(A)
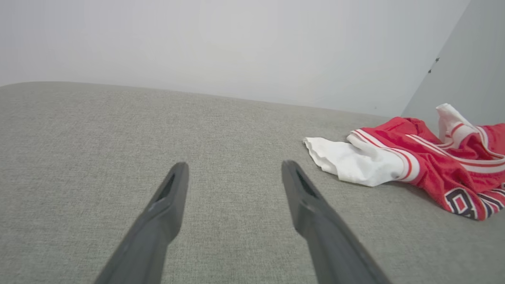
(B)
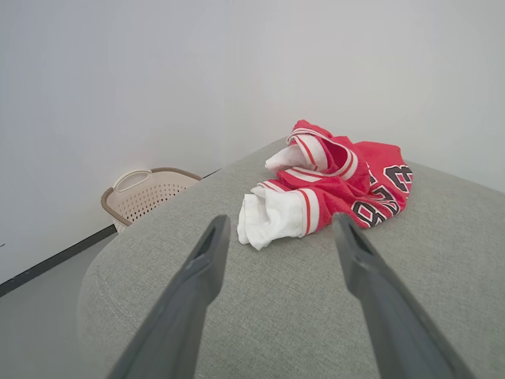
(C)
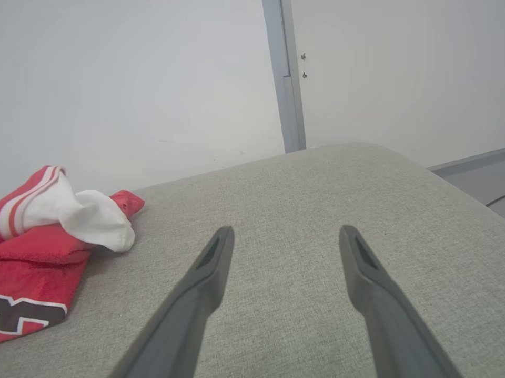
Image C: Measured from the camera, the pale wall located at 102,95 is 506 mm away.
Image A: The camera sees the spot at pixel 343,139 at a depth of 371 mm.
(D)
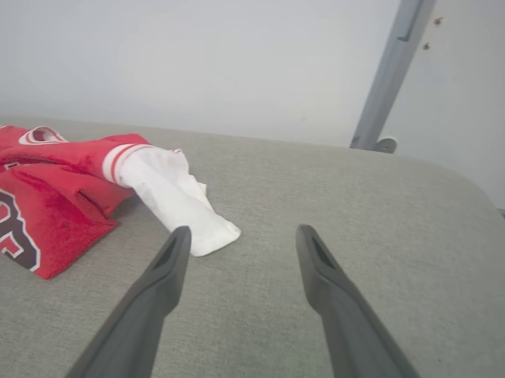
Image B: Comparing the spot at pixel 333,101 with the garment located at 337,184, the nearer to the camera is the garment located at 337,184.
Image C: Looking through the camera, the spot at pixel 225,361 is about 172 mm away.
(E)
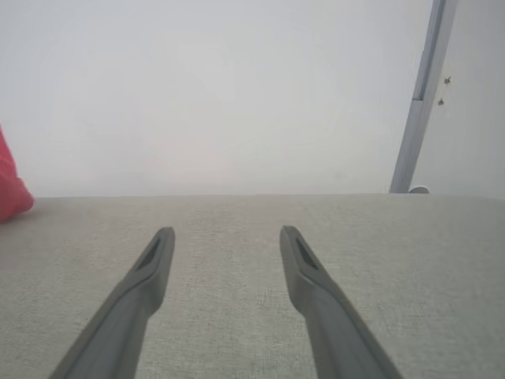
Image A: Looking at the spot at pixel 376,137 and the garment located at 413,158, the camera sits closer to the garment located at 413,158.
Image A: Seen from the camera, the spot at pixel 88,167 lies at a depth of 236 mm.
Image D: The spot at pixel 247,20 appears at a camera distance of 379 mm.
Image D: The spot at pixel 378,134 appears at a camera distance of 530 mm.
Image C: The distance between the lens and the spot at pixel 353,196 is 285 mm.
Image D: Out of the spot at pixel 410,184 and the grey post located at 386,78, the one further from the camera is the grey post located at 386,78.
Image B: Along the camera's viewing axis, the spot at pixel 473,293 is 221 mm out.
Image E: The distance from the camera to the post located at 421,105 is 496 mm.
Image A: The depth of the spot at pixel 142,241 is 65 mm.
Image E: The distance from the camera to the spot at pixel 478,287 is 231 mm.
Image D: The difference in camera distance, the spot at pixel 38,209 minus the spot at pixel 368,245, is -52 mm.
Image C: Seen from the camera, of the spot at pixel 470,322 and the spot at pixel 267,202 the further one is the spot at pixel 267,202.
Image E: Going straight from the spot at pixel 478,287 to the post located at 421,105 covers 372 mm.
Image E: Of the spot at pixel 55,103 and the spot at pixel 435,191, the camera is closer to the spot at pixel 55,103.
